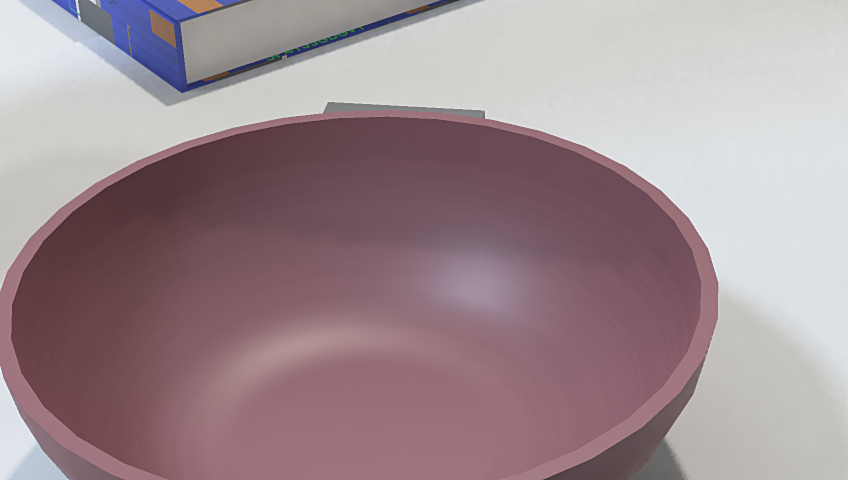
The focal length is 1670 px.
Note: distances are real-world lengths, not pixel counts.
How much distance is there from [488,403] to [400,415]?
1.8 centimetres

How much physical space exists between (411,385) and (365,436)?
1.8 centimetres

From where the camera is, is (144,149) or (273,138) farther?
(144,149)

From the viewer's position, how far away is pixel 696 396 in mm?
334

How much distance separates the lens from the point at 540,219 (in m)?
0.344

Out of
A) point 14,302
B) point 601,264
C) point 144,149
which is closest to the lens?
point 14,302

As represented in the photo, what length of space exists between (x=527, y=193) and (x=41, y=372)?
10.7 cm

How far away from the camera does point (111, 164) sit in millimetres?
421

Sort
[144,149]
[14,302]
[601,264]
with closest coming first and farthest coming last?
[14,302], [601,264], [144,149]

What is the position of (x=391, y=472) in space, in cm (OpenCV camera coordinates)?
(-0.6, 4.3, 31.0)

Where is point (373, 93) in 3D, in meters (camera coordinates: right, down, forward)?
(-0.014, -0.040, 0.450)

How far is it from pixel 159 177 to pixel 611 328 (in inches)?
3.78

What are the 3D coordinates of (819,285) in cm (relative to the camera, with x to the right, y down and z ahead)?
(8.7, 1.0, 36.6)

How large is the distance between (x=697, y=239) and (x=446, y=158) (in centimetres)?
6.6

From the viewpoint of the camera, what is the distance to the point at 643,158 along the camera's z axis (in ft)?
1.365

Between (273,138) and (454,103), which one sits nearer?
(273,138)

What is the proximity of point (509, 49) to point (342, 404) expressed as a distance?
17.1 centimetres

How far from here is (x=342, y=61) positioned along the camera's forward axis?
18.40 inches

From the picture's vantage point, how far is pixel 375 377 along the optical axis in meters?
0.335

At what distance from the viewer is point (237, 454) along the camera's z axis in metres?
0.316

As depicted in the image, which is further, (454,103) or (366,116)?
(454,103)

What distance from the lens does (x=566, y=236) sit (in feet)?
1.117

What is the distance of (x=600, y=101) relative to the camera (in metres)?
0.443
